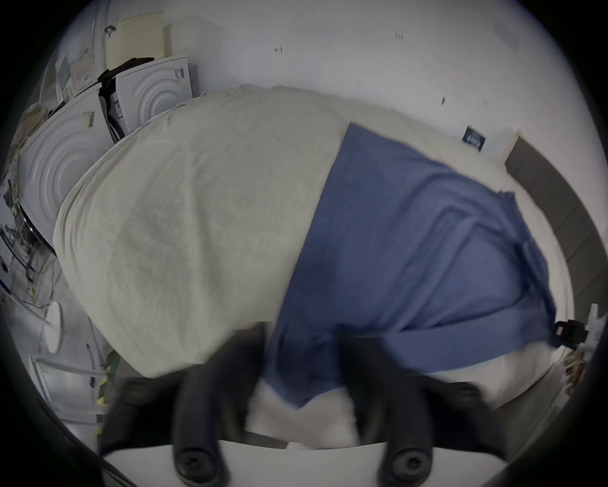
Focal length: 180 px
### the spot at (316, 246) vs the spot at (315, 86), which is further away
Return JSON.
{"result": "spot at (315, 86)"}

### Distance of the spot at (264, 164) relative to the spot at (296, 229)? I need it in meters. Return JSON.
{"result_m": 0.125}

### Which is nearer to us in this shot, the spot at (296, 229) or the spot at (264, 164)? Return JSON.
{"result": "spot at (296, 229)"}

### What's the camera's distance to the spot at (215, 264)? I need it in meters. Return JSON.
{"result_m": 0.148}

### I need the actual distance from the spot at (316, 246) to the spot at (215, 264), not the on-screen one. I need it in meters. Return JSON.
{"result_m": 0.094}

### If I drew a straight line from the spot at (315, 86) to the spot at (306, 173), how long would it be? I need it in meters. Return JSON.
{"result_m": 0.971}

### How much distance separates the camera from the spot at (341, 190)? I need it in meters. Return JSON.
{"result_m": 0.213}

